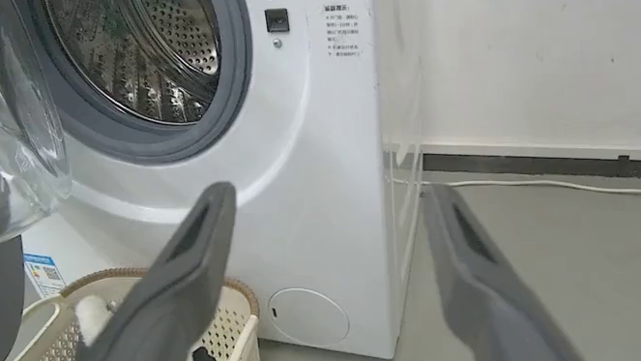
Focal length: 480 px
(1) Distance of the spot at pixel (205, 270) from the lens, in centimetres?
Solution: 8.7 cm
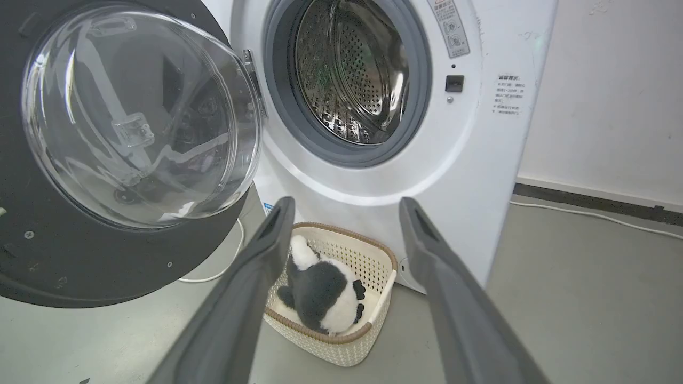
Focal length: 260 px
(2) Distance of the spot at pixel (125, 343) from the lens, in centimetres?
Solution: 60.5 cm
